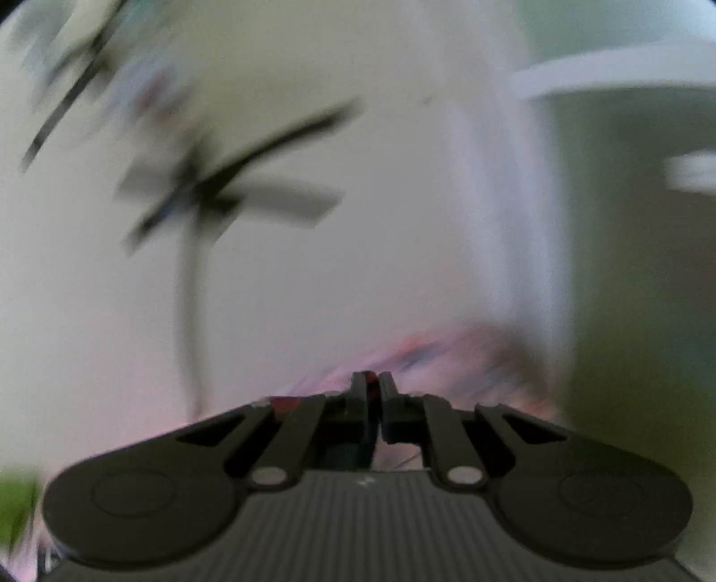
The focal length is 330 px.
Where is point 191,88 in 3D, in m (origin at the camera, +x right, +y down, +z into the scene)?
(-0.157, -0.187, 0.223)

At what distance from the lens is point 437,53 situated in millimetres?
264

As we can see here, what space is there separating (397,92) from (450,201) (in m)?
0.12

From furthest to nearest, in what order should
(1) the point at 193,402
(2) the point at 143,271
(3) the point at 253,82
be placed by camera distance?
(1) the point at 193,402 > (2) the point at 143,271 > (3) the point at 253,82

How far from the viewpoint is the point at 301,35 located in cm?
23.0

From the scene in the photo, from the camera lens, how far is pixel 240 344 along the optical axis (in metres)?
0.33

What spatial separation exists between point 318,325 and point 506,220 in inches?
9.34

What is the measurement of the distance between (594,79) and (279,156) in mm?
272

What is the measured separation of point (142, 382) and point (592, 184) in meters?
0.50

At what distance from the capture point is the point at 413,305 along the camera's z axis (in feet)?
1.18

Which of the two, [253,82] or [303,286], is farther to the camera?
[303,286]

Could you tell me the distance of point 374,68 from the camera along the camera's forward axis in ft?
0.85

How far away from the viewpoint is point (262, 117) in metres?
0.25

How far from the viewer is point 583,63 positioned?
16.1 cm

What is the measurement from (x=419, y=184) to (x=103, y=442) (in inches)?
21.23

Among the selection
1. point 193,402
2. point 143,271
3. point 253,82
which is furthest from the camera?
point 193,402

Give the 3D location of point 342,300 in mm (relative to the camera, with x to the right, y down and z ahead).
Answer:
(-26, 3, 339)

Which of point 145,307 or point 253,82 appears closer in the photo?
point 253,82

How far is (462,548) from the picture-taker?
0.04m

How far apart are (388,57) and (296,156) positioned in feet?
0.43

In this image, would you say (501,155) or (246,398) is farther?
(246,398)

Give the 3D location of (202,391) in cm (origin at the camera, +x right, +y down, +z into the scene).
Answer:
(-19.0, 10.8, 34.0)

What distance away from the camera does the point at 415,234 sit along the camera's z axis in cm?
33.2
